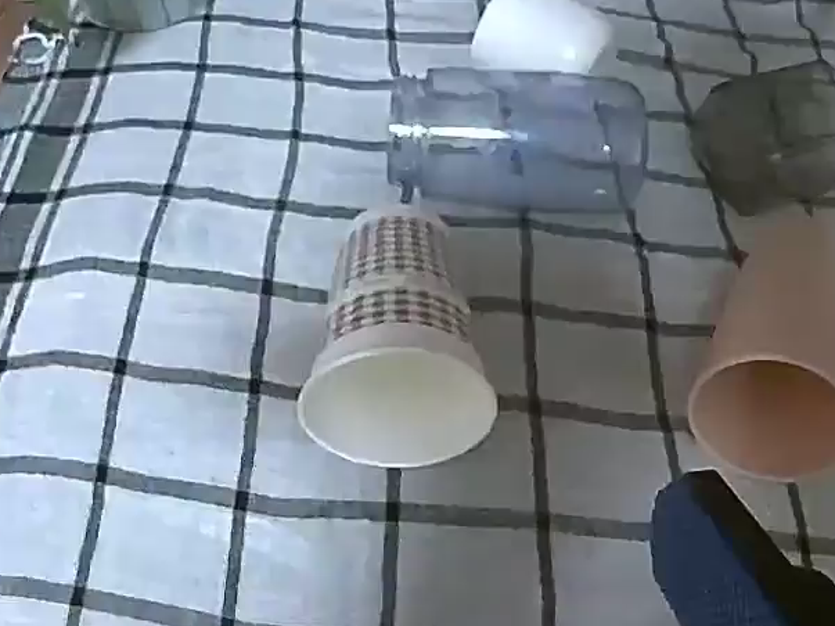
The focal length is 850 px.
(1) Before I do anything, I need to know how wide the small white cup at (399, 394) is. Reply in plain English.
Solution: Width-wise, the small white cup at (399, 394) comes in at 5.9 centimetres.
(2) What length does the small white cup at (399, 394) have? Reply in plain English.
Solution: The longest measurement of the small white cup at (399, 394) is around 9.8 centimetres.
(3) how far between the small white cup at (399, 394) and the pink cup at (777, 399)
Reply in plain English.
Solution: Measured in 3D, the distance from the small white cup at (399, 394) to the pink cup at (777, 399) is 17.0 centimetres.
